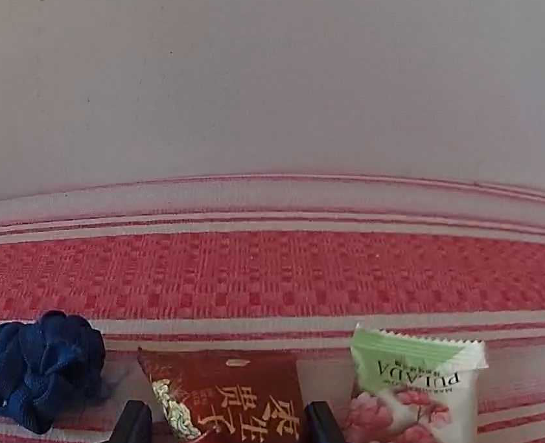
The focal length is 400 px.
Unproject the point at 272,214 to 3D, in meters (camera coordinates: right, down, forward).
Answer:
(0.000, -0.004, 0.203)

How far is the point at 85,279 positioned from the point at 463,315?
169mm

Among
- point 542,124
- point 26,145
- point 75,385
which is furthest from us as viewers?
point 542,124

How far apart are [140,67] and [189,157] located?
0.185 ft

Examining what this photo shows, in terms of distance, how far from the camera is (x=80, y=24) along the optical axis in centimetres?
15.1

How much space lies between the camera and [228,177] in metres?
0.221

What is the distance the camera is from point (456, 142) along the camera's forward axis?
0.726 feet

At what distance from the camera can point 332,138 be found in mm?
213

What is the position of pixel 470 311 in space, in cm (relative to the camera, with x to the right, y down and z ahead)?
(9.2, 3.6, 16.5)

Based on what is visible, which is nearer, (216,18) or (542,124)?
(216,18)

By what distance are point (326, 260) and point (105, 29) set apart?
14.5 cm

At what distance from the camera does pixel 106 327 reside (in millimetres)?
144

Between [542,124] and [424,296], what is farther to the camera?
[542,124]

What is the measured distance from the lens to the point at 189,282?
165 millimetres

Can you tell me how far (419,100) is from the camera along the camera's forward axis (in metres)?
0.202

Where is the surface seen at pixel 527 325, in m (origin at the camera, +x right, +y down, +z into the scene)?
(0.124, 0.043, 0.161)

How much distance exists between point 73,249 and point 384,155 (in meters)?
0.173

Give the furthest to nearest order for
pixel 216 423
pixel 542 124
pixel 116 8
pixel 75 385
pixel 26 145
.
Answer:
pixel 542 124
pixel 26 145
pixel 116 8
pixel 75 385
pixel 216 423

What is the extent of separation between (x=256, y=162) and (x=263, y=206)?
26mm

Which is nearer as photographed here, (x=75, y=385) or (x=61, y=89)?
(x=75, y=385)

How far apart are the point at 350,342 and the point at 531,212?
0.592 ft

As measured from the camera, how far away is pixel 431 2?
0.542 ft

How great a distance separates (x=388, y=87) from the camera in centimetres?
19.6
